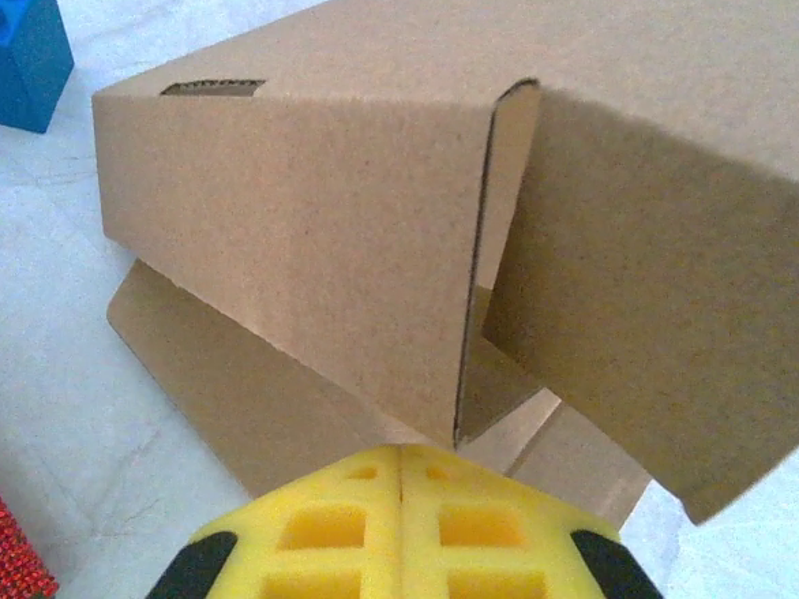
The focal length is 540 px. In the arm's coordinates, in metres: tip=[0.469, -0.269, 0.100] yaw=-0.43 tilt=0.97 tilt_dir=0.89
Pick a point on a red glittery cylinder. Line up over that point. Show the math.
Red glittery cylinder: at (7, 568)
Spot straight below the gripper: (403, 476)
Error right in the picture ≈ -0.067 m
Error up in the picture ≈ -0.014 m
Picture right, in the arm's axes = (cos(yaw), sin(yaw)) = (cos(-0.43), sin(-0.43)) = (0.909, -0.417)
Picture up, in the arm's axes = (-sin(yaw), cos(yaw)) = (0.417, 0.909)
Move = error right × picture right + error up × picture up = -0.067 × (0.909, -0.417) + (-0.014) × (0.417, 0.909) = (-0.067, 0.015) m
New position = tip + move = (0.469, -0.269) + (-0.067, 0.015) = (0.402, -0.254) m
Length of the move = √((-0.067)² + 0.015²) = 0.069 m
Already lined up (within 0.02 m)? 0.069 ≥ 0.02, so no
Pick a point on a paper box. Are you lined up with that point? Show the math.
Paper box: at (616, 113)
Spot straight below the gripper: (403, 476)
Error right in the picture ≈ -0.002 m
Error up in the picture ≈ 0.026 m
Picture right, in the arm's axes = (cos(yaw), sin(yaw)) = (cos(-0.43), sin(-0.43)) = (0.909, -0.417)
Picture up, in the arm's axes = (-sin(yaw), cos(yaw)) = (0.417, 0.909)
Move = error right × picture right + error up × picture up = -0.002 × (0.909, -0.417) + 0.026 × (0.417, 0.909) = (0.009, 0.024) m
New position = tip + move = (0.469, -0.269) + (0.009, 0.024) = (0.478, -0.245) m
Length of the move = √(0.009² + 0.024²) = 0.026 m
Lined up (within 0.02 m)? 0.026 ≥ 0.02, so no
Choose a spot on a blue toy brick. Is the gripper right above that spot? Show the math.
Blue toy brick: at (19, 47)
Spot straight below the gripper: (403, 476)
Error right in the picture ≈ -0.096 m
Error up in the picture ≈ 0.109 m
Picture right, in the arm's axes = (cos(yaw), sin(yaw)) = (cos(-0.43), sin(-0.43)) = (0.909, -0.417)
Picture up, in the arm's axes = (-sin(yaw), cos(yaw)) = (0.417, 0.909)
Move = error right × picture right + error up × picture up = -0.096 × (0.909, -0.417) + 0.109 × (0.417, 0.909) = (-0.042, 0.139) m
New position = tip + move = (0.469, -0.269) + (-0.042, 0.139) = (0.427, -0.130) m
Length of the move = √((-0.042)² + 0.139²) = 0.145 m
Lined up (within 0.02 m)? 0.145 ≥ 0.02, so no
